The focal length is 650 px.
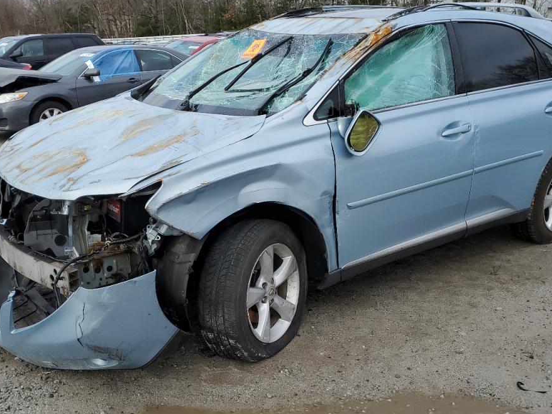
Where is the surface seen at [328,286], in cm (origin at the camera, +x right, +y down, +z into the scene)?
(29, 45, 361)

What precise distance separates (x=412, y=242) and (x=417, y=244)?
4 cm

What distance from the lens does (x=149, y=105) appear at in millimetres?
4038

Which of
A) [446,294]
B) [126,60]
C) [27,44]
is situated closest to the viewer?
[446,294]

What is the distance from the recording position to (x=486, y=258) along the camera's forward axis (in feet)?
15.8

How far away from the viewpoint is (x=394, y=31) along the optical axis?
150 inches

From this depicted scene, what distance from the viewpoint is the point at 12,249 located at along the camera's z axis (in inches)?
130

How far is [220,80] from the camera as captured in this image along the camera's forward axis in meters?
4.04

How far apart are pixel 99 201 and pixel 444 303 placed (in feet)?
7.36

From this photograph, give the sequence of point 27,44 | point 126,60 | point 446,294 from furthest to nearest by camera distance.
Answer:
1. point 27,44
2. point 126,60
3. point 446,294

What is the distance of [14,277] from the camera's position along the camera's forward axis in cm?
380

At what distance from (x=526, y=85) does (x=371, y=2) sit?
4220 centimetres

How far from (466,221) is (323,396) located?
1.74 metres

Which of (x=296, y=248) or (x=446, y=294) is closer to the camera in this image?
(x=296, y=248)

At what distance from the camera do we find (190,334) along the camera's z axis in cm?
313

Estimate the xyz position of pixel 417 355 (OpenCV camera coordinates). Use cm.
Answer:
(76, 79, 345)

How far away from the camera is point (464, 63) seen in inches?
163

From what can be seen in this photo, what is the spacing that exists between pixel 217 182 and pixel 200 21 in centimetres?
5193

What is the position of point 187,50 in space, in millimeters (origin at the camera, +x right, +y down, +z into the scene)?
(-1871, -3290, 13617)

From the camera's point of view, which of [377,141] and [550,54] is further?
[550,54]

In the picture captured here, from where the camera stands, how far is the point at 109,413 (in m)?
2.97

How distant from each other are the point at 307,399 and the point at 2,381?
153 cm

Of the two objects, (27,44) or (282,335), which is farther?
(27,44)
